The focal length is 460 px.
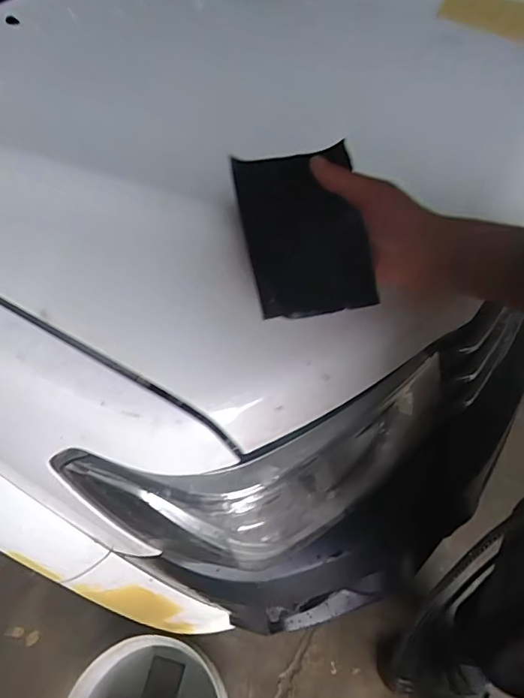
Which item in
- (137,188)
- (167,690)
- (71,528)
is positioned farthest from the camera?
(167,690)

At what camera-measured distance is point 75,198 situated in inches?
21.77

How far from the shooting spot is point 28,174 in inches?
22.38

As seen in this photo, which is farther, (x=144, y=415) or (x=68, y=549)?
(x=68, y=549)

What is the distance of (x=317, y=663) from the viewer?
1.211 meters

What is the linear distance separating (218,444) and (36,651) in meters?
1.248

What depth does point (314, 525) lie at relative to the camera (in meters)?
0.554

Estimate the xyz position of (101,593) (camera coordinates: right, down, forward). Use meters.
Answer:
(-0.234, 0.357, 0.671)

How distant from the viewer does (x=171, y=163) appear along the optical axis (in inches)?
40.14

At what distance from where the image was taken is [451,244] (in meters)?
0.379

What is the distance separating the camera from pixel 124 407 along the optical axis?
419mm

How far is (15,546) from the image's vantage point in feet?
2.053

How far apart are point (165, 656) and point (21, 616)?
23.46 inches

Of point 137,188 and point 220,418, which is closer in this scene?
point 220,418

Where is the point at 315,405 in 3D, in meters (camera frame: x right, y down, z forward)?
(0.052, 0.055, 0.442)

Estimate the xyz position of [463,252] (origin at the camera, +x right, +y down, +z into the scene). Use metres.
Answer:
(0.170, -0.082, 0.388)

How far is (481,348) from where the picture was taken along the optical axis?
563 mm

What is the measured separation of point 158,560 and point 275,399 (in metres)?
0.282

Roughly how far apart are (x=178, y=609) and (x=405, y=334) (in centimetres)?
57.0

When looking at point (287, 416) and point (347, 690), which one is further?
point (347, 690)

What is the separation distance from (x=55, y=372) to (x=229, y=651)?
42.82 inches

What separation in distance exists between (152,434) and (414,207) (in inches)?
11.66

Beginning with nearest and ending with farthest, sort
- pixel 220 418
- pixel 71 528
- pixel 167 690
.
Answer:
pixel 220 418, pixel 71 528, pixel 167 690
